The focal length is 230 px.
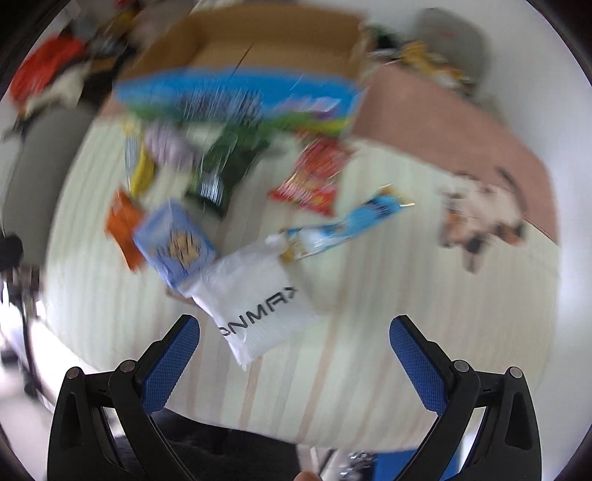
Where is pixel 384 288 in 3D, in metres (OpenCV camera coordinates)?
(0.118, 0.049, 0.281)

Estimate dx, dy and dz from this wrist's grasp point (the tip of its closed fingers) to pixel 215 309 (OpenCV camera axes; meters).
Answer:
(-0.081, 0.022, 0.088)

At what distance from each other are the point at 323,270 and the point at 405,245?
0.121 metres

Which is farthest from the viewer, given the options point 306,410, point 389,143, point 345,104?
point 389,143

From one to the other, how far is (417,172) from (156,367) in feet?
1.233

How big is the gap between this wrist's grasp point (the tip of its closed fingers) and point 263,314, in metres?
0.098

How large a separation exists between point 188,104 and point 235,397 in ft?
1.312

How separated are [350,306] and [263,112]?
0.267 meters

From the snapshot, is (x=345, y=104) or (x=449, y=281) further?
(x=449, y=281)

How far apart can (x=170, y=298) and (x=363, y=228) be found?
0.269 meters

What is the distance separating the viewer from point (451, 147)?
1.021ft

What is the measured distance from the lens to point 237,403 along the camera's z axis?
0.845 ft

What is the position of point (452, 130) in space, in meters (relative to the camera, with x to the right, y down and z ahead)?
(0.308, -0.235, 0.317)

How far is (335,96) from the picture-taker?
195 mm

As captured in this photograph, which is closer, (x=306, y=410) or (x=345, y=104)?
(x=345, y=104)

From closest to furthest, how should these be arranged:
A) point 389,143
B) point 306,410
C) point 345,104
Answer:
point 345,104, point 306,410, point 389,143

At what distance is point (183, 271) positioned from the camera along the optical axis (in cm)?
24.4

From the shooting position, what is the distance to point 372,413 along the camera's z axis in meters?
0.259

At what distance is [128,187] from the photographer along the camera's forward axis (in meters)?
0.279

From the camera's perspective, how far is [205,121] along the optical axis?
10.90 inches

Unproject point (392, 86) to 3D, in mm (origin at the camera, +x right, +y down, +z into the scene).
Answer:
(185, -312, 320)

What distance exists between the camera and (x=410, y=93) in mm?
321

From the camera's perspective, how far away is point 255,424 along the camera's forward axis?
0.254 m

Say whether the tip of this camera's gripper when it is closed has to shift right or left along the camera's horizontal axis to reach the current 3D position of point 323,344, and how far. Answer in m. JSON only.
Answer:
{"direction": "right", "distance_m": 0.036}

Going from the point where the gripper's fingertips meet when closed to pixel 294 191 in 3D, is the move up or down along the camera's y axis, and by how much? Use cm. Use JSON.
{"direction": "up", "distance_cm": 10.8}

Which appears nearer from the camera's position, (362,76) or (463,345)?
(362,76)

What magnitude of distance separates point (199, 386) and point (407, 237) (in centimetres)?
35.8
